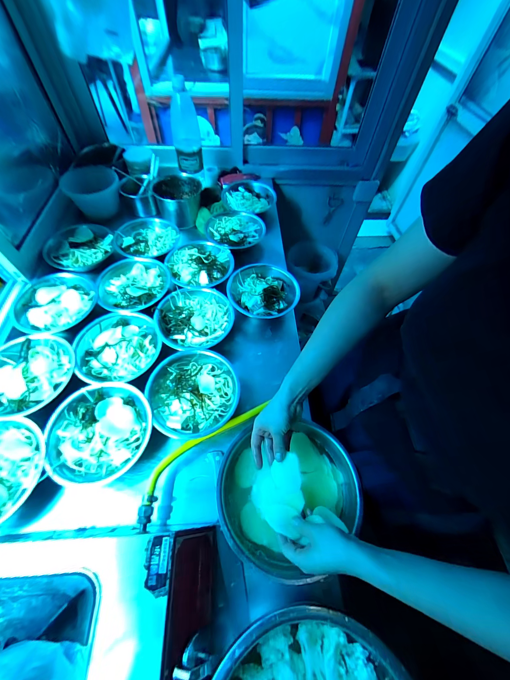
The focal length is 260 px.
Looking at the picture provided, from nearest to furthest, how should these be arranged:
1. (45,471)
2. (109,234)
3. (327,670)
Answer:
1. (327,670)
2. (45,471)
3. (109,234)

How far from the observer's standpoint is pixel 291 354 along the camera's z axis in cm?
65.4

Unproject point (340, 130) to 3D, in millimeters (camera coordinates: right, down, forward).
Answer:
(675, -1656, 2087)

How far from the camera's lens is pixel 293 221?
1.26 m

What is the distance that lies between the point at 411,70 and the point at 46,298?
4.090 feet

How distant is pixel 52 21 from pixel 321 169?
912 millimetres

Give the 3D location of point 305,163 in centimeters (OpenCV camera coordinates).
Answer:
(20.4, -71.1, 106.0)

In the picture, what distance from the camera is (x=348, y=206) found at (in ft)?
3.96

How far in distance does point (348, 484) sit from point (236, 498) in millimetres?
202

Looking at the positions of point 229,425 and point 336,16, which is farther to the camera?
point 336,16

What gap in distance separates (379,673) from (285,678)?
0.13 metres

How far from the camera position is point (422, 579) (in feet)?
0.97

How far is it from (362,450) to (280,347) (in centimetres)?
30.9

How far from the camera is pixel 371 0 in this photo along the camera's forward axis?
1.55 metres

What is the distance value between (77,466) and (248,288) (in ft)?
1.75

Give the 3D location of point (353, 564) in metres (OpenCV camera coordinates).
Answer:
(0.123, 0.278, 0.327)

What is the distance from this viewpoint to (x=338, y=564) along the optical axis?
13.14 inches

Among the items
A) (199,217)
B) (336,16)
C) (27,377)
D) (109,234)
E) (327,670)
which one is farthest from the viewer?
(336,16)

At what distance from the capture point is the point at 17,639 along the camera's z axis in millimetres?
309

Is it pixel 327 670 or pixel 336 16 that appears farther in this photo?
pixel 336 16

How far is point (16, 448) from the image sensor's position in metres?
0.47

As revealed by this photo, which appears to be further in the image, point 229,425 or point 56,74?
point 56,74

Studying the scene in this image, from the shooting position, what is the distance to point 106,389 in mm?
541
